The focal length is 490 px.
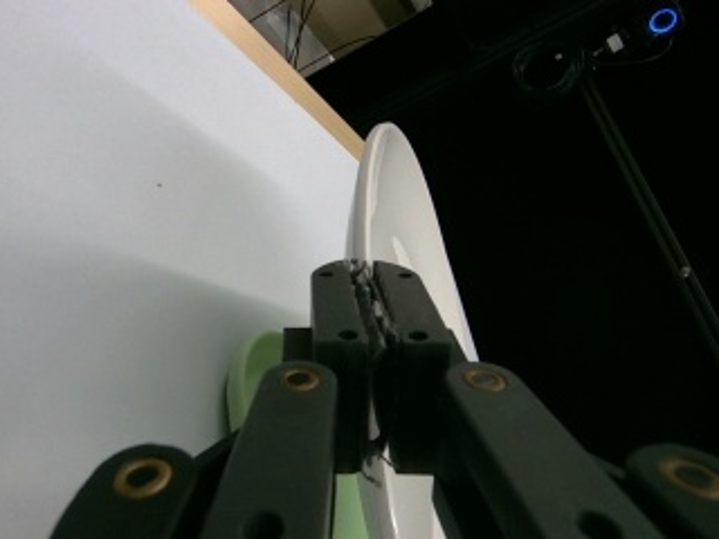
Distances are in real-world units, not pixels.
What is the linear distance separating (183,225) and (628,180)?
3.654ft

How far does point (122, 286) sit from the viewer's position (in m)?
0.185

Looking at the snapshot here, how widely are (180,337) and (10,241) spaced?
0.077m

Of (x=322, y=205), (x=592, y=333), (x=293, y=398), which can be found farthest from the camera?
(x=592, y=333)

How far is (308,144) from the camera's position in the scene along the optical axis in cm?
41.3

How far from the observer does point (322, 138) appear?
0.449 metres

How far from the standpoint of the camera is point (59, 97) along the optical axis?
0.188 m

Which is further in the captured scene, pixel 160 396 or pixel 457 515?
pixel 160 396

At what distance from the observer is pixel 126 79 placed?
229mm

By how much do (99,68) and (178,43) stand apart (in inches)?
3.16

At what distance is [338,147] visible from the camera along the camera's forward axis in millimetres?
480

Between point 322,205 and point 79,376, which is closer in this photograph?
point 79,376

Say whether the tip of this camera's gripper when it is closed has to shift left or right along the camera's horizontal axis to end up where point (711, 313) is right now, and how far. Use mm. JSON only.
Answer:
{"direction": "right", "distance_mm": 662}

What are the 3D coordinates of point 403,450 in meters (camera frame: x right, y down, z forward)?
(0.007, 0.031, 0.085)

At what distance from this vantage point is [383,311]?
0.101 meters

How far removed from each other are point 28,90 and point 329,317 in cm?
16.6

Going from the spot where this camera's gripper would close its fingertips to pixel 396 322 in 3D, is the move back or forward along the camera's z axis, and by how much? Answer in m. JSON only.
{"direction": "back", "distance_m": 0.025}

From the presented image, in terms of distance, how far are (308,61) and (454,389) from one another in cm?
177.4

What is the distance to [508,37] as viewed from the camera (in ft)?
3.999

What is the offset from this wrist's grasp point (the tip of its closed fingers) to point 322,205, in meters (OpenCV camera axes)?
(-0.031, -0.059, 0.281)

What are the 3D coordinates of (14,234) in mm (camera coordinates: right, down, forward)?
(-114, -12, 152)

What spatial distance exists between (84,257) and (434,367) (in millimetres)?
148

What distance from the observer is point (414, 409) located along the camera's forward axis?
0.274 feet

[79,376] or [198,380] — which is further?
[198,380]

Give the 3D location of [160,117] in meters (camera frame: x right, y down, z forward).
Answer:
(-0.103, -0.078, 0.244)

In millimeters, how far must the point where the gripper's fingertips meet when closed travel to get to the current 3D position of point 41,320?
111

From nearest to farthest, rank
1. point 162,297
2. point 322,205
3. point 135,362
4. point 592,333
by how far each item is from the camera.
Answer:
point 135,362 → point 162,297 → point 322,205 → point 592,333
